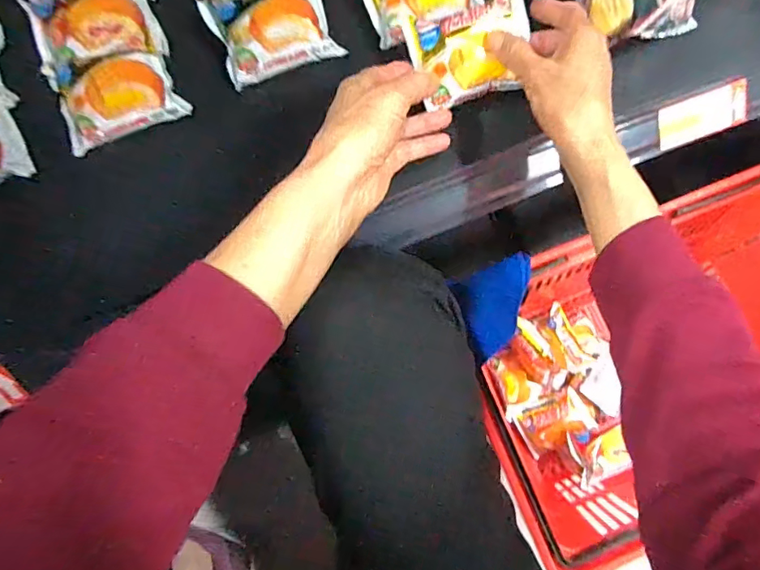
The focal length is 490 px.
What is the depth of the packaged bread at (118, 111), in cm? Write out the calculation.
Edges: (72, 152), (192, 106)
Real size ≈ 11.1 cm
Size in pixels = sqrt((192 - 72)^2 + (152 - 106)^2) = 129 px
Distance = focal length * real size / size in pixels = 490 * 11.1 / 129 = 42.2 cm
